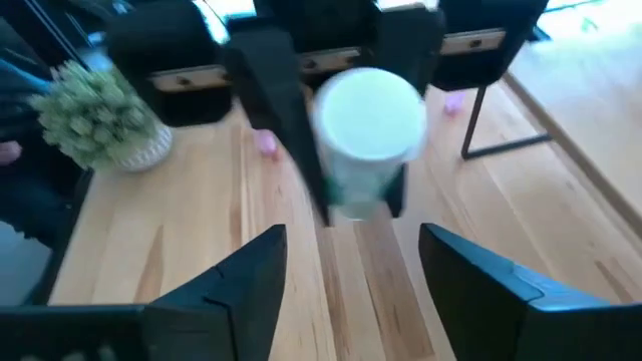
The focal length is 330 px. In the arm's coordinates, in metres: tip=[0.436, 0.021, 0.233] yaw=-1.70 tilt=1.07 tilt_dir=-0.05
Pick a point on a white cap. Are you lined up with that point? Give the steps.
White cap: pixel (368, 115)
Going straight down, the gripper lands: below the picture
Error right in the picture ≈ 0.006 m
Error up in the picture ≈ 0.015 m
Picture right, in the arm's axes = (cos(yaw), sin(yaw)) = (cos(-1.70), sin(-1.70)) = (-0.129, -0.992)
Picture up, in the arm's axes = (-sin(yaw), cos(yaw)) = (0.992, -0.129)
Move = error right * picture right + error up * picture up = 0.006 * (-0.129, -0.992) + 0.015 * (0.992, -0.129) = (0.014, -0.008) m
Target = tip + move = (0.436, 0.021) + (0.014, -0.008) = (0.450, 0.013) m
Length of the move = sqrt(0.014^2 + (-0.008)^2) = 0.016 m
Lined up (within 0.02 m)? 0.016 < 0.02, so yes
